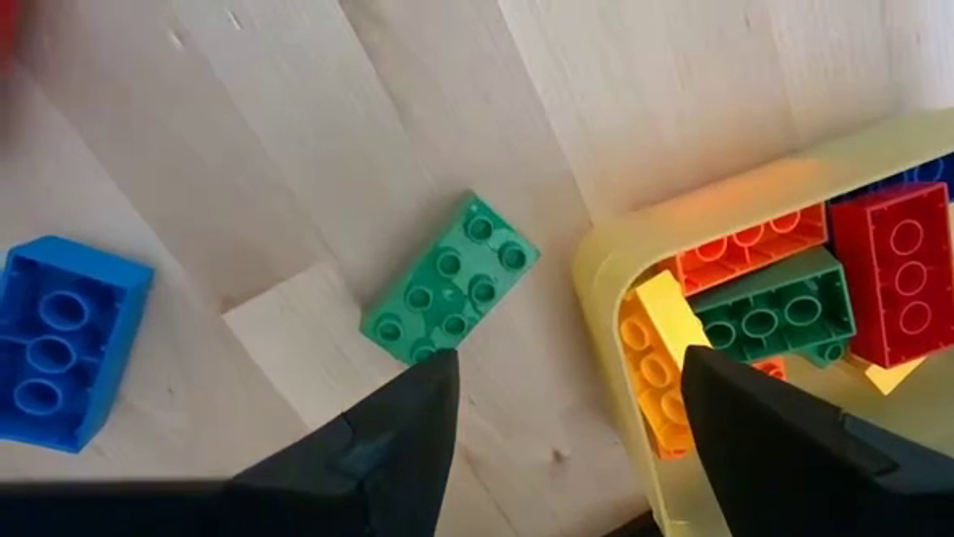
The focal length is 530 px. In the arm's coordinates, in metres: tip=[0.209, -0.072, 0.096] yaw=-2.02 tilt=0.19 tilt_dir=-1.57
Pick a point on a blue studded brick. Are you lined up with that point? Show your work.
Blue studded brick: pixel (60, 338)
Where the gripper would land: (505, 278)
Offset right in the picture ≈ -0.143 m
Offset up in the picture ≈ -0.012 m
Picture right, in the arm's axes = (cos(yaw), sin(yaw)) = (cos(-2.02), sin(-2.02)) = (-0.434, -0.901)
Picture up, in the arm's axes = (-sin(yaw), cos(yaw)) = (0.901, -0.434)
Move = offset right * picture right + offset up * picture up = -0.143 * (-0.434, -0.901) + (-0.012) * (0.901, -0.434) = (0.051, 0.134) m
New position = tip + move = (0.209, -0.072) + (0.051, 0.134) = (0.260, 0.062) m
Distance to move = sqrt(0.051^2 + 0.134^2) = 0.143 m
Lined up (within 0.02 m)? 0.143 >= 0.02, so no
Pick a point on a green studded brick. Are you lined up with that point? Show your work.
Green studded brick: pixel (451, 278)
Where the gripper would land: (505, 278)
Offset right in the picture ≈ -0.020 m
Offset up in the picture ≈ 0.002 m
Picture right, in the arm's axes = (cos(yaw), sin(yaw)) = (cos(-2.02), sin(-2.02)) = (-0.434, -0.901)
Picture up, in the arm's axes = (-sin(yaw), cos(yaw)) = (0.901, -0.434)
Move = offset right * picture right + offset up * picture up = -0.020 * (-0.434, -0.901) + 0.002 * (0.901, -0.434) = (0.010, 0.017) m
New position = tip + move = (0.209, -0.072) + (0.010, 0.017) = (0.219, -0.055) m
Distance to move = sqrt(0.010^2 + 0.017^2) = 0.01972 m
Lined up (within 0.02 m)? 0.01972 < 0.02, so yes
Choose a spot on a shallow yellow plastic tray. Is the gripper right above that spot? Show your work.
Shallow yellow plastic tray: pixel (763, 244)
Where the gripper would land: (505, 278)
Offset right in the picture ≈ 0.106 m
Offset up in the picture ≈ 0.009 m
Picture right, in the arm's axes = (cos(yaw), sin(yaw)) = (cos(-2.02), sin(-2.02)) = (-0.434, -0.901)
Picture up, in the arm's axes = (-sin(yaw), cos(yaw)) = (0.901, -0.434)
Move = offset right * picture right + offset up * picture up = 0.106 * (-0.434, -0.901) + 0.009 * (0.901, -0.434) = (-0.038, -0.099) m
New position = tip + move = (0.209, -0.072) + (-0.038, -0.099) = (0.171, -0.171) m
Distance to move = sqrt((-0.038)^2 + (-0.099)^2) = 0.106 m
Lined up (within 0.02 m)? 0.106 >= 0.02, so no
